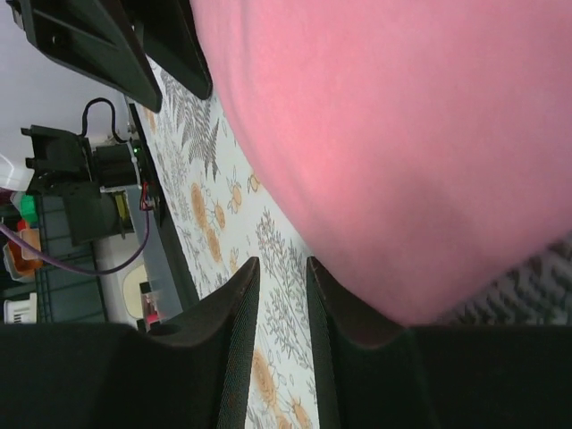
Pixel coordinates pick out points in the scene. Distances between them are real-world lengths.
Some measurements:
how far is it point (62, 301) to point (556, 242)
No need to be exact.

3042 millimetres

Can you tell how far point (210, 336) is from the camera? No need to be exact.

66 millimetres

Is point (556, 242) nearer the camera than point (131, 281), or is it the reverse?

point (556, 242)

distance from camera to point (353, 121)? No need to be exact.

96 millimetres

What's the depth of point (315, 93) in this frame? No need to be exact.

105 millimetres

Between point (149, 27) and point (62, 301), which is nearer the lens?

point (149, 27)

Estimate, in the real 3D scene, the distance from point (315, 93) to point (131, 281). No need to be exact.

2553 millimetres

